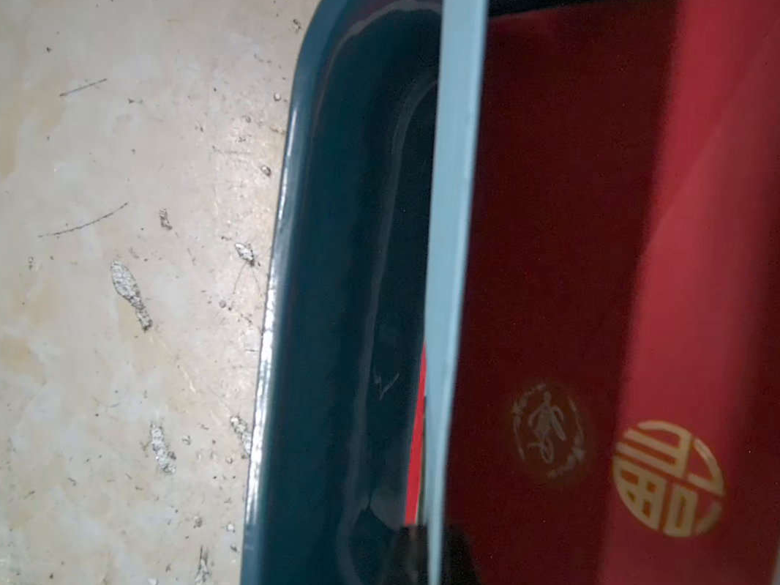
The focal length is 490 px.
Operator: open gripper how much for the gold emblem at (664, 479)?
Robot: ~2.3 centimetres
